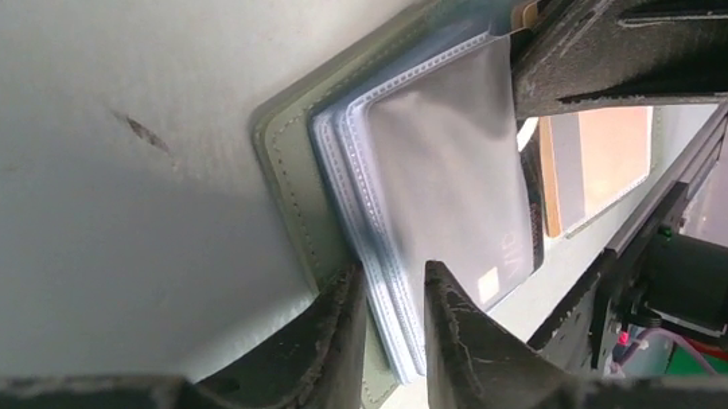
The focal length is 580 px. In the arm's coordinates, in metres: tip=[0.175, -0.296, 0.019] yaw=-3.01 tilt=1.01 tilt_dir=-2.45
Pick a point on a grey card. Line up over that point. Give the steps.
Grey card: at (452, 162)
Where the gripper would land: (391, 272)
Error right in the picture ≈ 0.023 m
Error up in the picture ≈ 0.024 m
Picture right, in the arm's axes = (cos(yaw), sin(yaw)) = (cos(-3.01), sin(-3.01)) = (-0.991, -0.131)
Picture up, in the arm's axes = (-sin(yaw), cos(yaw)) = (0.131, -0.991)
Move = error right × picture right + error up × picture up = 0.023 × (-0.991, -0.131) + 0.024 × (0.131, -0.991) = (-0.020, -0.027) m
New position = tip + move = (0.175, -0.296) + (-0.020, -0.027) = (0.155, -0.323) m
Distance to move = √((-0.020)² + (-0.027)²) = 0.034 m
Already lined up (within 0.02 m)? 0.034 ≥ 0.02, so no
